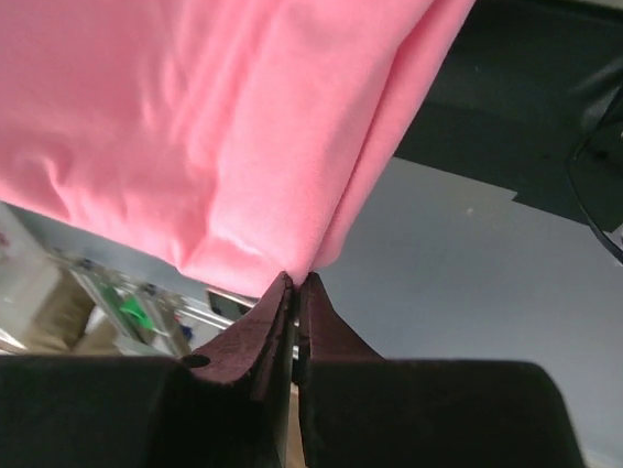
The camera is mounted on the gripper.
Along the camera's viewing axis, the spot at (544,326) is thirty-nine centimetres out.
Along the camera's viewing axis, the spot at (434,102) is twenty-six centimetres out.
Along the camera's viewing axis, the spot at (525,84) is twenty-three centimetres out.
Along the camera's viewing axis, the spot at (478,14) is twenty-one centimetres out.
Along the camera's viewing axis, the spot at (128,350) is eighty-six centimetres out.
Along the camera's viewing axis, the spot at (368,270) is forty-two centimetres out.
